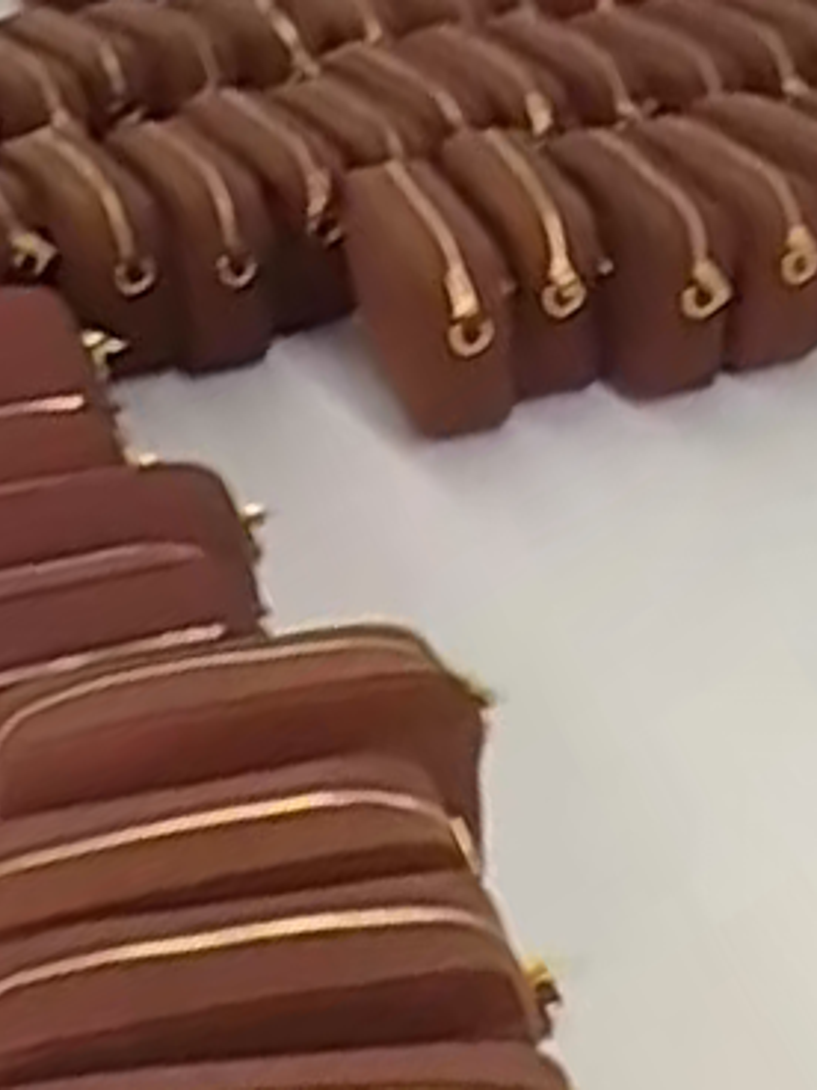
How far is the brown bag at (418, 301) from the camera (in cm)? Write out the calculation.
Edge pixels: (407, 159), (457, 436)
Actual size ≈ 17.7 cm
Apparent size = sqrt((457 - 407)^2 + (436 - 159)^2) = 281 px
Focal length ≈ 1890 px
Distance from the camera = focal length * actual size / apparent size = 1890 * 17.7 / 281 = 119.0 cm
